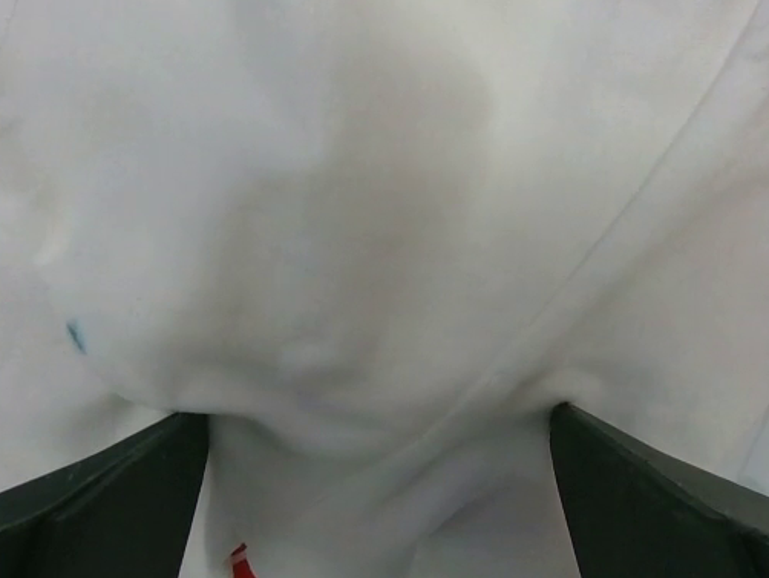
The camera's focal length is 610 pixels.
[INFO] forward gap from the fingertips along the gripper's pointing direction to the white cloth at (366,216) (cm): 2.5
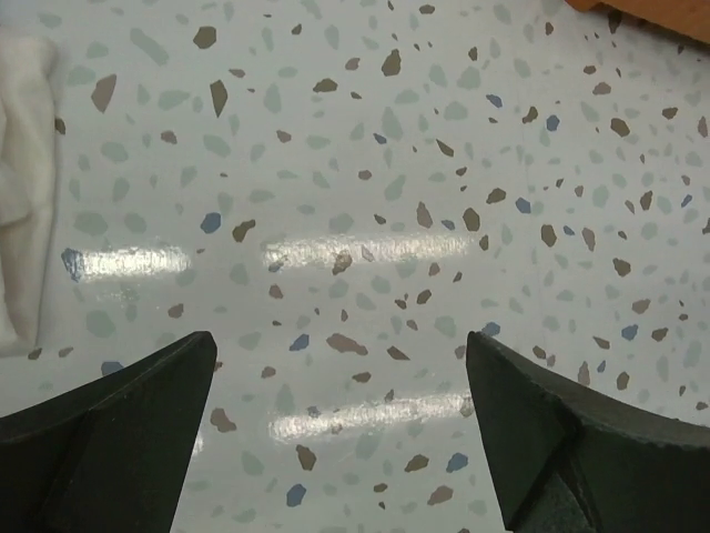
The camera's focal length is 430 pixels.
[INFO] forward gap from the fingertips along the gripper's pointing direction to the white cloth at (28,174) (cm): 14.9
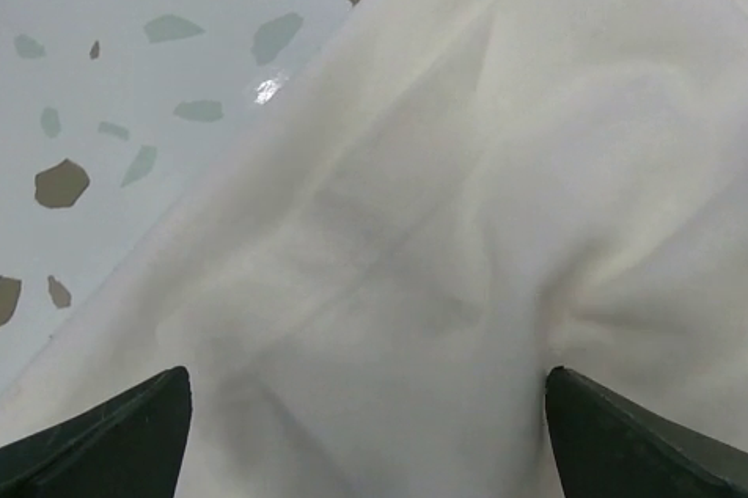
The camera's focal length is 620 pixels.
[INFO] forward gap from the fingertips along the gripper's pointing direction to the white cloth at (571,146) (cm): 4.8
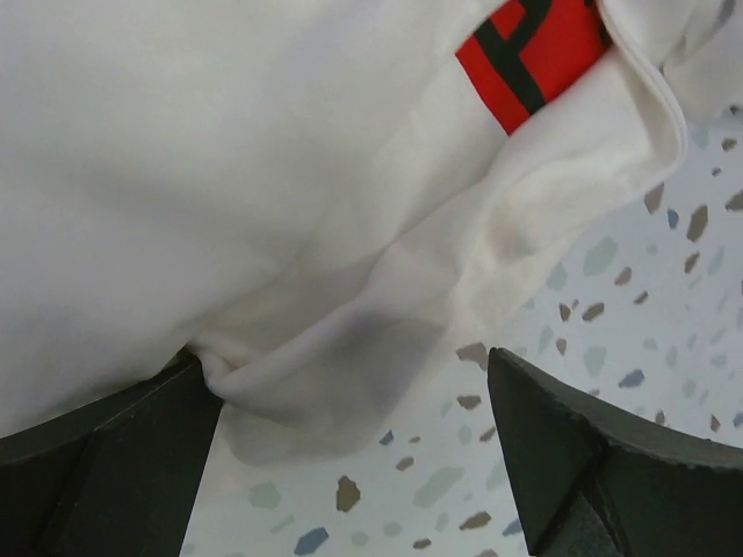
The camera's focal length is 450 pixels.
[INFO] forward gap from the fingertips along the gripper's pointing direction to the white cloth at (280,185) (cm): 1.7
